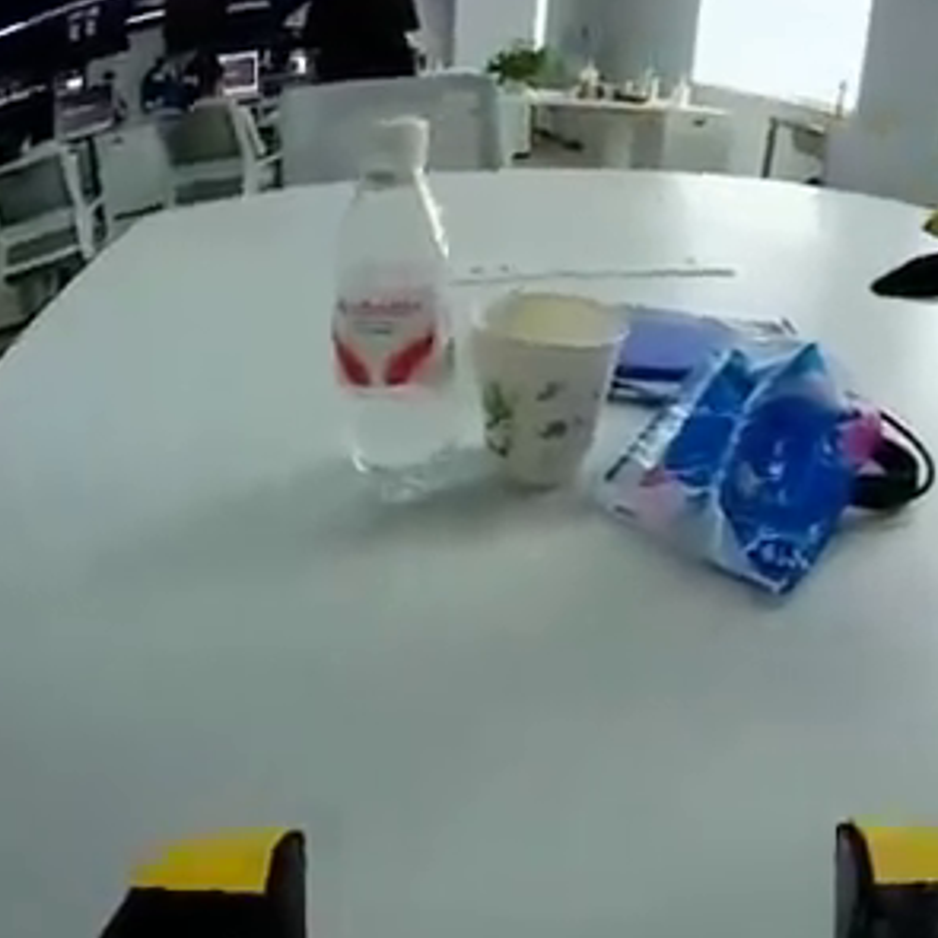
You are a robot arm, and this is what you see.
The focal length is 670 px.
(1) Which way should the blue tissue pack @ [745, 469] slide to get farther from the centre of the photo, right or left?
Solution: Right
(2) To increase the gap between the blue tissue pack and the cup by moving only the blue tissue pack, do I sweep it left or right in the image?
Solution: Right
